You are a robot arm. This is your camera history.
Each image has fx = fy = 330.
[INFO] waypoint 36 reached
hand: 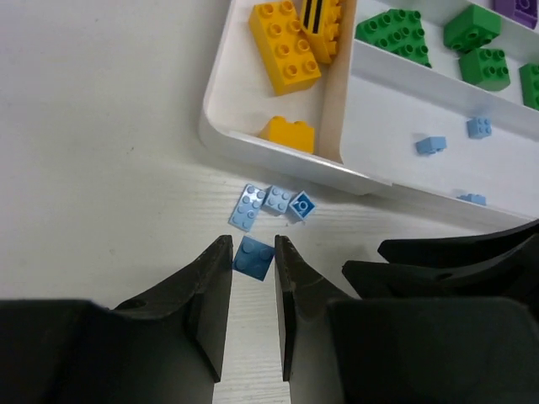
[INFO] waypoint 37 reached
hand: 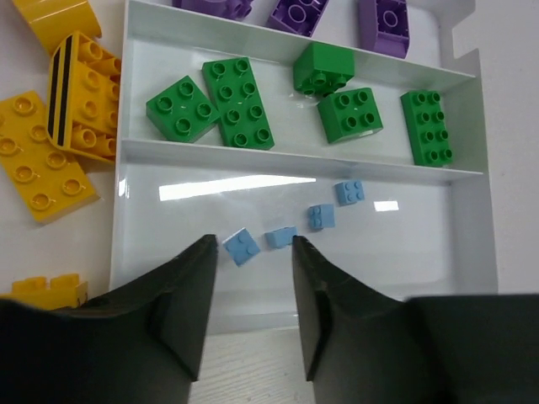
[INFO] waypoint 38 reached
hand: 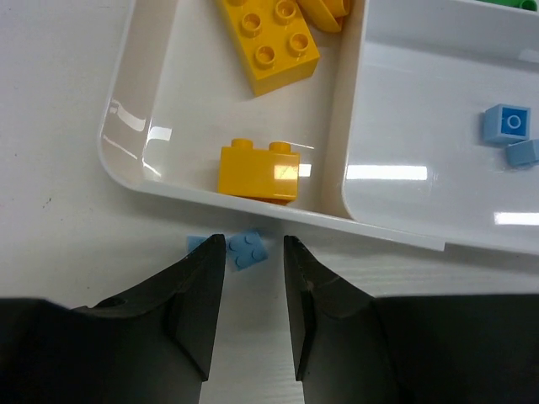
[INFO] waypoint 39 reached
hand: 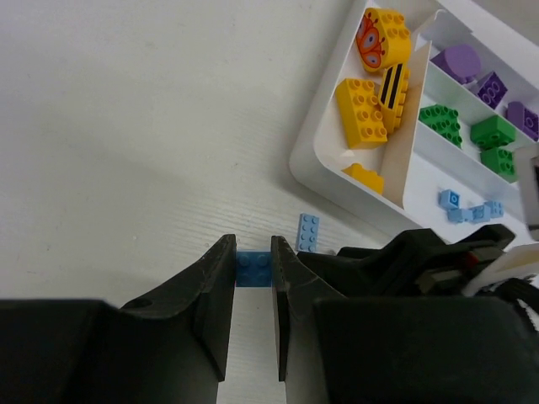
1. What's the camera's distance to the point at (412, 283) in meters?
I'd say 0.146 m.
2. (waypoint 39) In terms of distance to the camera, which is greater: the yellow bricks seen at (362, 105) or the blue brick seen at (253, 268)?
The yellow bricks is deeper.
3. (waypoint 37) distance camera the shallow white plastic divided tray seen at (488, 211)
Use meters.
About 0.252 m.
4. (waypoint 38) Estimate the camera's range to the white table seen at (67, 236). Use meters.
About 0.157 m from the camera.
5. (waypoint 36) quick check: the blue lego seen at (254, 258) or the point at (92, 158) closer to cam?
The blue lego seen at (254, 258) is closer to the camera.
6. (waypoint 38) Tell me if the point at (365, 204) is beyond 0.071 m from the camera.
Yes.
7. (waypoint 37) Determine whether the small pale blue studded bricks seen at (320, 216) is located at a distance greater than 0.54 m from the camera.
No.
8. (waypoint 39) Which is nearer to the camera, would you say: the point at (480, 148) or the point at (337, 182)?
The point at (337, 182).
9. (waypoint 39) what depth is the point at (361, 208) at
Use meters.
The point at (361, 208) sits about 0.278 m away.
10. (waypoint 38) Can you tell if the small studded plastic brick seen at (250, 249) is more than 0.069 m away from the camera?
Yes.
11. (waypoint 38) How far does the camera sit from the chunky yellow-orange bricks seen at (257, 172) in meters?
It's roughly 0.130 m from the lens.
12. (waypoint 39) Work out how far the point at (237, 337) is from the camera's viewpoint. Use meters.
It's about 0.231 m away.
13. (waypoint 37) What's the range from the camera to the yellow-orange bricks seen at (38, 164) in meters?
About 0.169 m.
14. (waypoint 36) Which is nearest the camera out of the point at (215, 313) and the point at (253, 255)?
The point at (215, 313), I think.
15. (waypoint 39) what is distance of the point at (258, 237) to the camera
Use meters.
Somewhere near 0.255 m.
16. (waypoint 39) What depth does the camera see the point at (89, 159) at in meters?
Around 0.220 m.
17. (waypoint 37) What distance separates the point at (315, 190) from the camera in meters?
It's about 0.240 m away.
